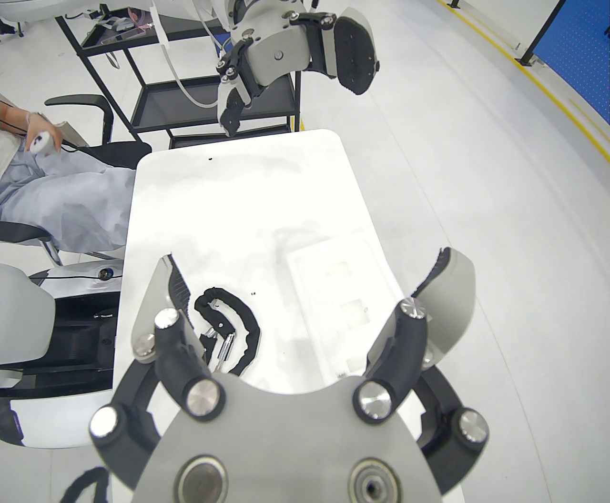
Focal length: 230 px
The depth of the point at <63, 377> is 69cm.
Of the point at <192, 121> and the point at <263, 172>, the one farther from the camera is the point at <192, 121>.
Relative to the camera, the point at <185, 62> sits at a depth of 188cm.
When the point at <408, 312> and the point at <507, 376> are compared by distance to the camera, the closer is the point at <408, 312>.
